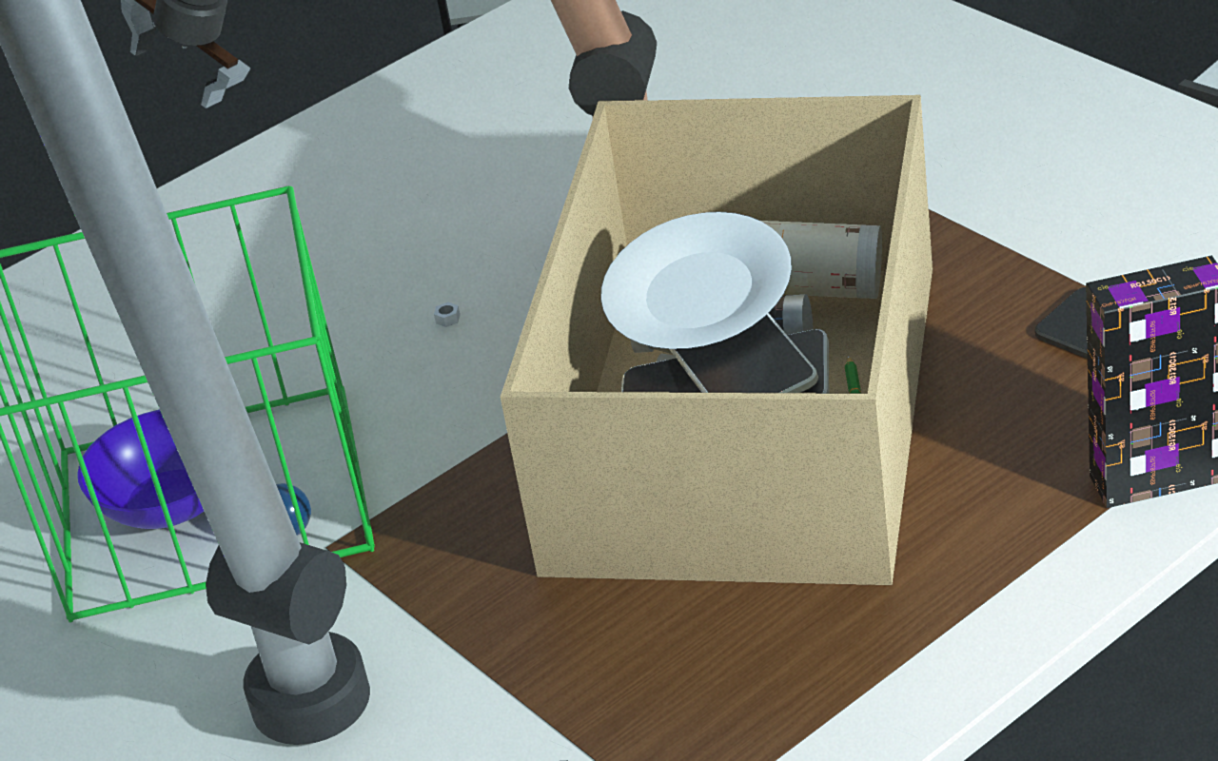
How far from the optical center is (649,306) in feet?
6.08

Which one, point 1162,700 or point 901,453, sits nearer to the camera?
point 901,453

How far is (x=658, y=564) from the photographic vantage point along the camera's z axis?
1.77 metres

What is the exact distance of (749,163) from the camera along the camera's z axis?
199.3cm

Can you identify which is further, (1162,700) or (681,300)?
(1162,700)

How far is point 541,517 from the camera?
1764 mm

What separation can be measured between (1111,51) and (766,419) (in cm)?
194.2

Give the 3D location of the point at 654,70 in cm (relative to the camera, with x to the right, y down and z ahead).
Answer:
(4.3, -29.6, 234.7)

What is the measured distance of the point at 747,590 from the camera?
1761 millimetres

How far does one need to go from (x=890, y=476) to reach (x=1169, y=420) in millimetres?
203

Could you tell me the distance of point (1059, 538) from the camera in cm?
176.0

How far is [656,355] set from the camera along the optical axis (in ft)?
6.52

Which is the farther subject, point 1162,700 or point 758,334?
point 1162,700

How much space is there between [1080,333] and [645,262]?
35.0 centimetres

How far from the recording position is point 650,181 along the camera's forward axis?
6.632 ft

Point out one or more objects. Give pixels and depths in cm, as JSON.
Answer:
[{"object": "plate", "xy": [696, 280], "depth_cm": 186.0}, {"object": "box", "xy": [1153, 380], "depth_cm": 171.3}]

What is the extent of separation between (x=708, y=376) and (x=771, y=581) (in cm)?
15.5

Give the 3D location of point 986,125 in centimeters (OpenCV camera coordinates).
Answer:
(33.7, -22.8, 219.6)
